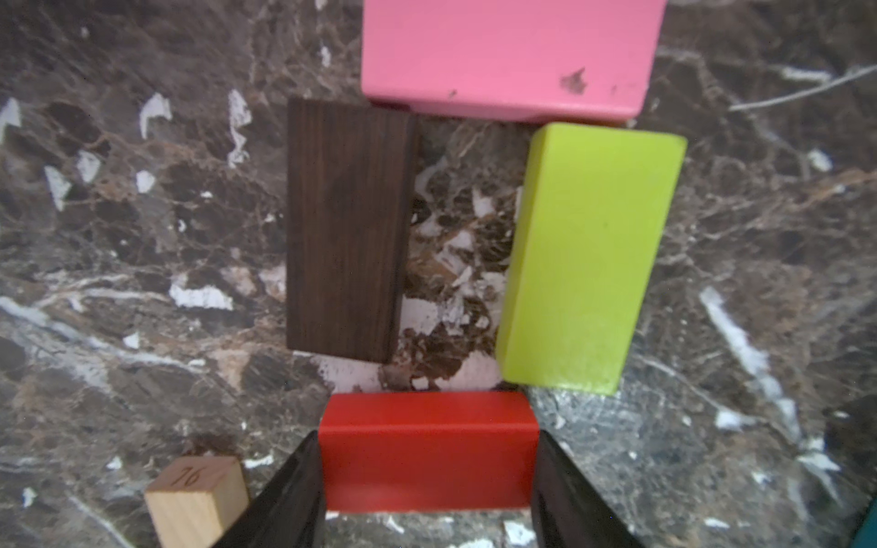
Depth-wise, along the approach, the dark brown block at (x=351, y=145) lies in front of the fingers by 1.2 cm.
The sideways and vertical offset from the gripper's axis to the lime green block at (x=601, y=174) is 3.8 cm to the right and 7.6 cm up.
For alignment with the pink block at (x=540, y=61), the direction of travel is right.
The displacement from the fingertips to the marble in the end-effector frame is 9.6 cm to the right, 0.4 cm down and 0.1 cm forward.
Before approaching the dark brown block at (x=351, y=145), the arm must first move 1.8 cm to the left and 8.1 cm up.
